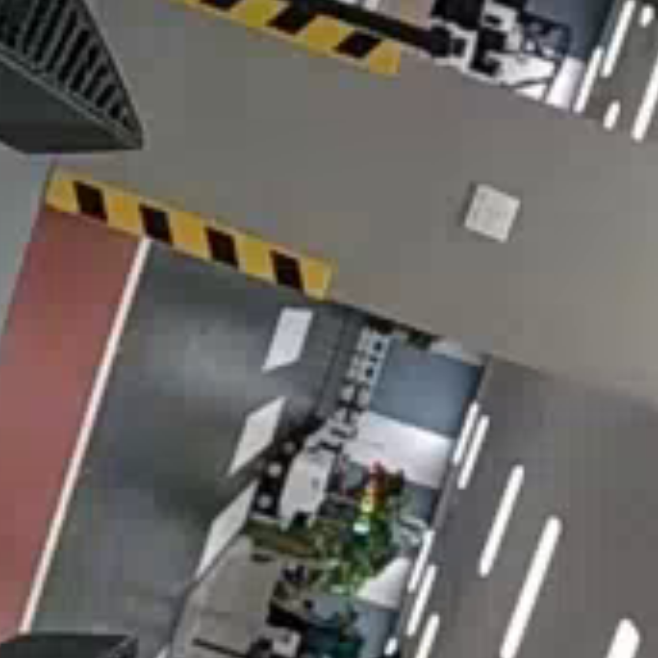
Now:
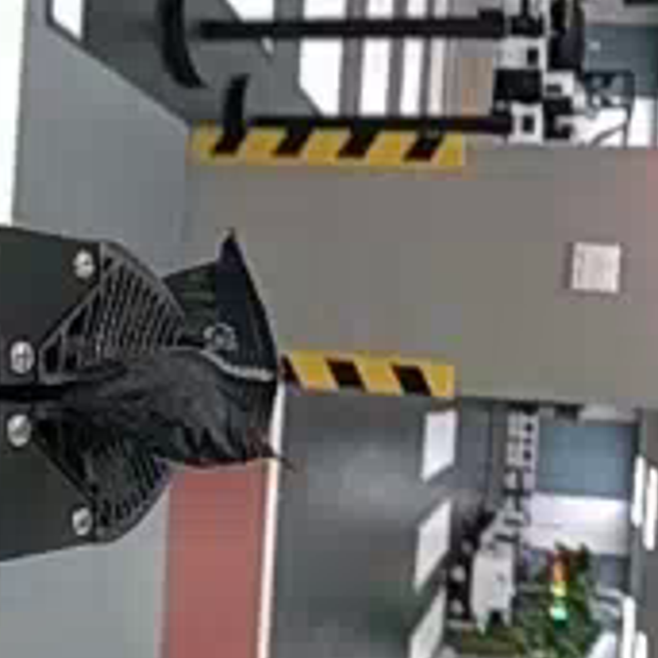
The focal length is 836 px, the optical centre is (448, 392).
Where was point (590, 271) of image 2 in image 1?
[485, 215]
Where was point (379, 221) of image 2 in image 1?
[294, 103]
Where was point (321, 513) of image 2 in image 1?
[153, 380]
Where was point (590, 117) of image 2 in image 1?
[520, 60]
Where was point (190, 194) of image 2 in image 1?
[101, 12]
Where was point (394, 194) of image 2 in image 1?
[317, 82]
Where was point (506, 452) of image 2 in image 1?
[349, 364]
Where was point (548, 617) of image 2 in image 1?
[350, 530]
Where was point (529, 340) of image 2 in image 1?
[410, 264]
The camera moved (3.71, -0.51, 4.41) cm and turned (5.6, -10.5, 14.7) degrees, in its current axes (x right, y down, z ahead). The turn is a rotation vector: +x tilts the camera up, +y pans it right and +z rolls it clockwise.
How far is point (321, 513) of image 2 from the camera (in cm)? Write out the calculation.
In image 1: (153, 380)
Lens distortion: small
With the camera's turn undone = (153, 380) rotated by (-5.6, 10.5, -14.7) degrees = (330, 513)
Parallax in x = 330 − 321 = 9 px, too small to triangulate
Depth ≈ 365.8 cm
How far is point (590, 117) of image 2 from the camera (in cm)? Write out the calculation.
In image 1: (520, 60)
Lens distortion: small
With the camera's turn undone = (520, 60) rotated by (-5.6, 10.5, -14.7) degrees = (595, 118)
Parallax in x = 595 − 590 = 5 px, too small to triangulate
Depth ≈ 762.0 cm
